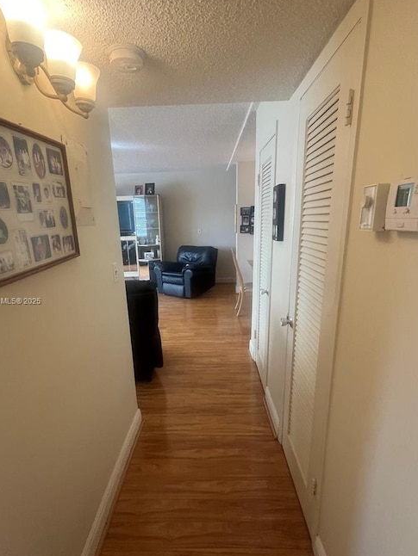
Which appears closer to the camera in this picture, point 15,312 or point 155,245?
point 15,312

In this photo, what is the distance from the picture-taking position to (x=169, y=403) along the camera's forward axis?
2.36 m

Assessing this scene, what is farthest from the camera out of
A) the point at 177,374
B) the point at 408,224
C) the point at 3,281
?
the point at 177,374

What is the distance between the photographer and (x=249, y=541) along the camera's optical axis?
1271 millimetres

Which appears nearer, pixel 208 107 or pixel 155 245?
pixel 208 107

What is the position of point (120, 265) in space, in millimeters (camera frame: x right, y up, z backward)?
(-591, 68, -1839)

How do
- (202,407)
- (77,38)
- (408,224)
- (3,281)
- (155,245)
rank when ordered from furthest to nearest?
(155,245) > (202,407) > (77,38) > (3,281) > (408,224)

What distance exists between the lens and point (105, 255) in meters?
1.60

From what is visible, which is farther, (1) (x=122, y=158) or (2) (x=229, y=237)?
(2) (x=229, y=237)

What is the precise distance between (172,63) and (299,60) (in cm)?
54

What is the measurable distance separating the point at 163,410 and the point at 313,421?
1.42m

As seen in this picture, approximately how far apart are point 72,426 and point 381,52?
165 centimetres

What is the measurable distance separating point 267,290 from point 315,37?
1598 mm

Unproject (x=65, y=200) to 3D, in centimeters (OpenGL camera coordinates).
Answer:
(-57, 30, -113)

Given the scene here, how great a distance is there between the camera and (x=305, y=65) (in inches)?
52.4

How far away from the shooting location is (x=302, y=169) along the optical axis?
145 centimetres

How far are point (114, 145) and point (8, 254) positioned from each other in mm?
3463

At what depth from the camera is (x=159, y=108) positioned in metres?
2.49

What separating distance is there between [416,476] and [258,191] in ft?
8.11

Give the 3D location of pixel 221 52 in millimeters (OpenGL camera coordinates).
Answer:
(48, 885, -1189)

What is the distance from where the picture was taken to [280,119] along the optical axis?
6.28 feet

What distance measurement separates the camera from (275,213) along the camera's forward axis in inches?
76.7

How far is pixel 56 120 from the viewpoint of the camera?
1146 millimetres
